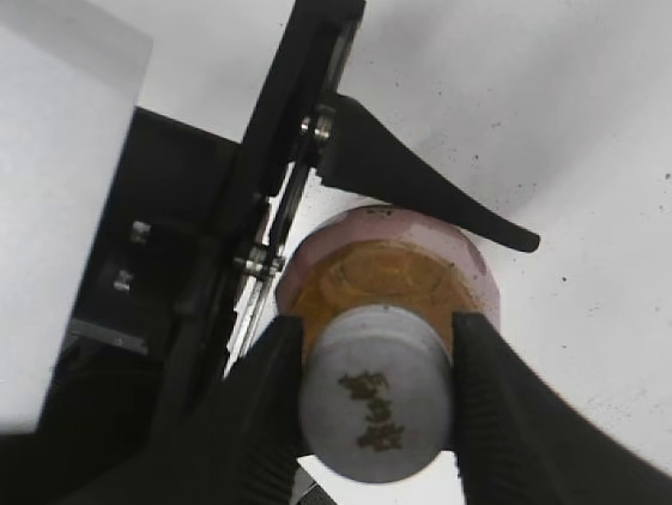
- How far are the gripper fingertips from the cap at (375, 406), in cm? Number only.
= 1.5
